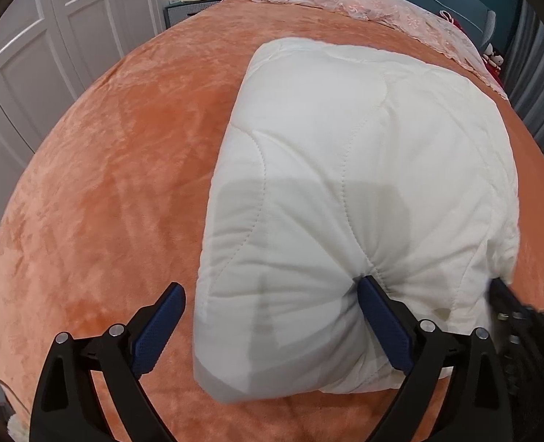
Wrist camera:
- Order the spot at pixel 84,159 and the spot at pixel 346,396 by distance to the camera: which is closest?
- the spot at pixel 346,396
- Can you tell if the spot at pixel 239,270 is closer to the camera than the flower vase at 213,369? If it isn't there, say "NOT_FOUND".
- NOT_FOUND
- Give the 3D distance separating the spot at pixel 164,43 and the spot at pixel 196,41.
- 3.7 in
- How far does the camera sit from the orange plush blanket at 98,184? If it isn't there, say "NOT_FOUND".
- 7.1 in
